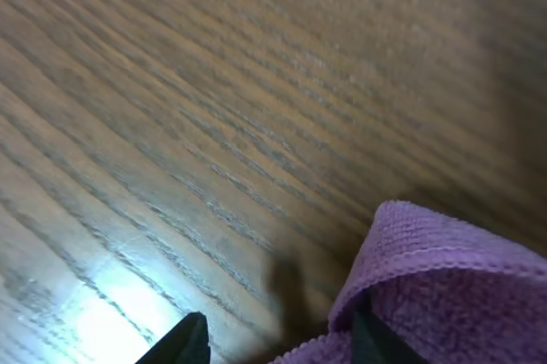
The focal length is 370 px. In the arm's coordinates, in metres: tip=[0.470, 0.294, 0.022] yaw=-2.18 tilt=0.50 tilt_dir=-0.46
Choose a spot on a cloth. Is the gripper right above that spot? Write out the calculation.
Cloth: at (461, 331)
Spot straight below the gripper: (282, 315)
Gap right in the picture ≈ 0.054 m
Gap up in the picture ≈ -0.002 m
Picture right, in the arm's axes = (cos(yaw), sin(yaw)) = (cos(-2.18), sin(-2.18)) = (-0.572, -0.820)
Picture up, in the arm's axes = (-sin(yaw), cos(yaw)) = (0.820, -0.572)
Move = gap right * picture right + gap up * picture up = 0.054 * (-0.572, -0.820) + (-0.002) * (0.820, -0.572) = (-0.033, -0.043) m
Goal = tip + move = (0.470, 0.294) + (-0.033, -0.043) = (0.437, 0.251) m
Distance to move = sqrt((-0.033)^2 + (-0.043)^2) = 0.054 m
Lined up (within 0.02 m)? 0.054 >= 0.02, so no
